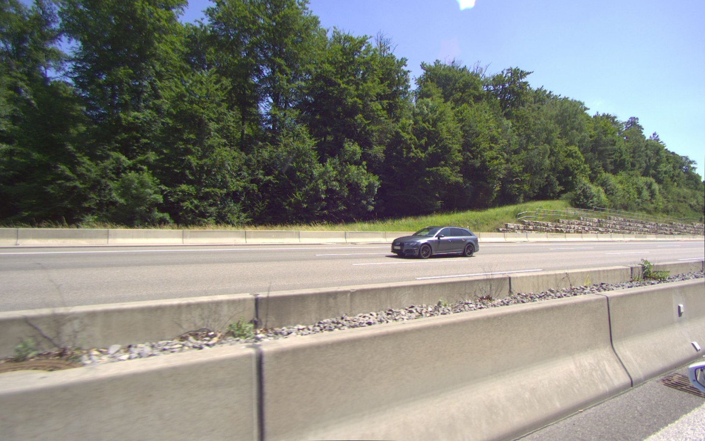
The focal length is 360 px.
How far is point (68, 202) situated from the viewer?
32398 millimetres

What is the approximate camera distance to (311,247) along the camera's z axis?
18952mm

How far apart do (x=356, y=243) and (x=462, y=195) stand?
1315 inches

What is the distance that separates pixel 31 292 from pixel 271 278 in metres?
4.70

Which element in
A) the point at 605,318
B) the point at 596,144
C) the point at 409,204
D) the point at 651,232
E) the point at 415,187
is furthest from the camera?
the point at 596,144

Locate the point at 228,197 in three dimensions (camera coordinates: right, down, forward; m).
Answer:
(-12.05, -2.38, 34.32)

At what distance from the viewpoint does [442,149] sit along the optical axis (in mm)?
44685

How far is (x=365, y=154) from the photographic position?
44415mm

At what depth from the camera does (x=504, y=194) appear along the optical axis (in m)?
64.0

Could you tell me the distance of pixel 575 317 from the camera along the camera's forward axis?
3.31 metres

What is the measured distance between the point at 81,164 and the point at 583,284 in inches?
1595

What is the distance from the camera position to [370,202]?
41582 mm

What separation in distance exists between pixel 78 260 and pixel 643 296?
1447 cm

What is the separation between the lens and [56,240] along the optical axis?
57.8 ft

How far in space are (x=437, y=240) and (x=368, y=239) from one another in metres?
10.5

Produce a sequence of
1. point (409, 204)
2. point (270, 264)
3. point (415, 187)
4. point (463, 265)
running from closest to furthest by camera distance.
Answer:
point (270, 264), point (463, 265), point (415, 187), point (409, 204)

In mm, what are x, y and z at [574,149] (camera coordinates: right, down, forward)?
(41198, -13412, 68027)

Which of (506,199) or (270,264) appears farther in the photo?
(506,199)

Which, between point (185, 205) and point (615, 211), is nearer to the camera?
point (185, 205)

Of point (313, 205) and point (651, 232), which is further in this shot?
point (651, 232)

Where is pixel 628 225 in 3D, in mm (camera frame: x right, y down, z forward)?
(43700, 271, 57869)

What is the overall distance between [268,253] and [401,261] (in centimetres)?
578

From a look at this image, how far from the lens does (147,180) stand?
29130 mm
